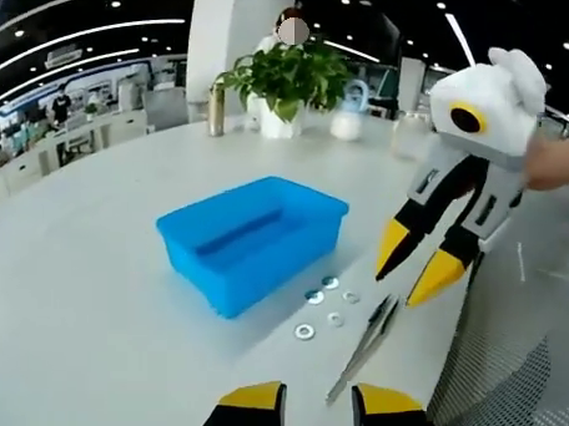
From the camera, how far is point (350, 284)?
24.4 cm

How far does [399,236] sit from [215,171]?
419 millimetres

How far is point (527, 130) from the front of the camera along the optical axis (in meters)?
0.113

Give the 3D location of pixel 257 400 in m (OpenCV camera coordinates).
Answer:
(-0.012, 0.066, 0.076)

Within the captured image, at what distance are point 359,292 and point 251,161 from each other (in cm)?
42.4

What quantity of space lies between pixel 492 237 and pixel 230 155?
586 mm

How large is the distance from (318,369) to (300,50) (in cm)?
77.5

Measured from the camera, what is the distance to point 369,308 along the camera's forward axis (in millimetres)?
216

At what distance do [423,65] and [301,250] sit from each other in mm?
5677

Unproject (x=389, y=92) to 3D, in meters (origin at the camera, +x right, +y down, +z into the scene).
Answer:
(0.734, -0.925, 1.703)

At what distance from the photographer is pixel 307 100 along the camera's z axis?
27.72 inches

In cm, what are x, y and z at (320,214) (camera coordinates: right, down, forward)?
(4.1, 0.2, 30.6)

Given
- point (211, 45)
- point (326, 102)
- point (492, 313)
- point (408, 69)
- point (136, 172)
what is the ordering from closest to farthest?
point (492, 313), point (136, 172), point (326, 102), point (211, 45), point (408, 69)

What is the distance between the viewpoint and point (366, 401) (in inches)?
2.89

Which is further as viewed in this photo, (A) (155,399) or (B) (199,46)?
(B) (199,46)

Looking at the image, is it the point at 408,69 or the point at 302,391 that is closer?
the point at 302,391

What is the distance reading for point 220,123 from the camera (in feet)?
2.729

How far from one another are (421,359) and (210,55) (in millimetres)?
3267

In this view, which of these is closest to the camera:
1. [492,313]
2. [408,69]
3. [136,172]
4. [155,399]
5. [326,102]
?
[155,399]

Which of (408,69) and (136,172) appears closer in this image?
(136,172)

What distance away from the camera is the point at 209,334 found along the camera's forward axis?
18.9cm

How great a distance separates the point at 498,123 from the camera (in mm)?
117

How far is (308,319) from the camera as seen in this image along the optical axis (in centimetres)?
20.6
